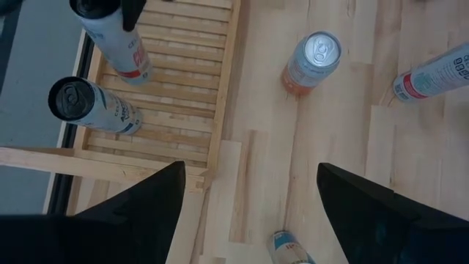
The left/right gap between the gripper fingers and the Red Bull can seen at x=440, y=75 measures 291 mm right.
